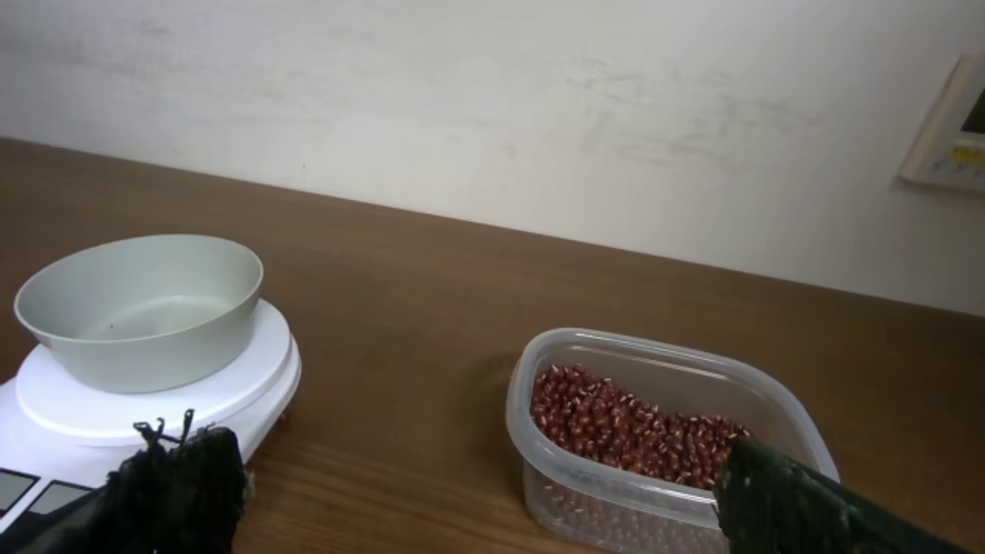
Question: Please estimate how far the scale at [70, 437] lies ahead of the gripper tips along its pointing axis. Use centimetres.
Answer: Approximately 12 cm.

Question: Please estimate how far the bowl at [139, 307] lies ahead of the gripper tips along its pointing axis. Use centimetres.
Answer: Approximately 22 cm.

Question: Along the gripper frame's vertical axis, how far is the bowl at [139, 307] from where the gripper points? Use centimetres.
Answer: Down 8 cm.

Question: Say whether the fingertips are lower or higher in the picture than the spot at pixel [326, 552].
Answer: Higher.

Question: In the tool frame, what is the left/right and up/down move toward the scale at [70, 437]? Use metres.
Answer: Left 0.21 m, then down 0.11 m.

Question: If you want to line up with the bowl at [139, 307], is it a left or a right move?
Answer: Left.

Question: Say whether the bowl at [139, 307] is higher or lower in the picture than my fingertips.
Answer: Higher.

